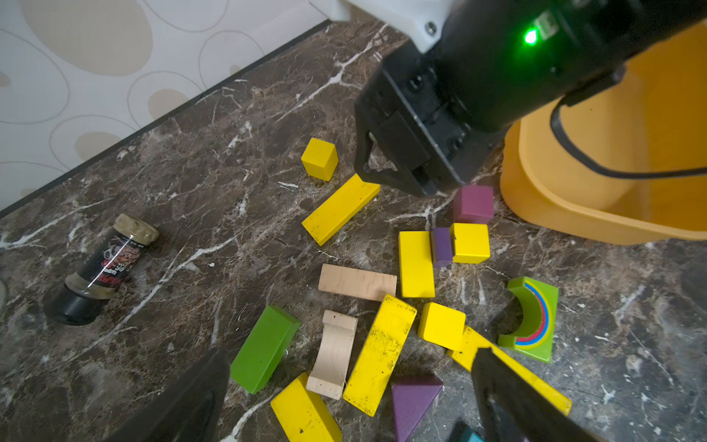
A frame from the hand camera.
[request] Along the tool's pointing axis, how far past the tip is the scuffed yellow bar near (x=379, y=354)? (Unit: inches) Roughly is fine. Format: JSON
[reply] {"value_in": 3}
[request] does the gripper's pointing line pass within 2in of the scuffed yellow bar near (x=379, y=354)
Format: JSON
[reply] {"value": false}
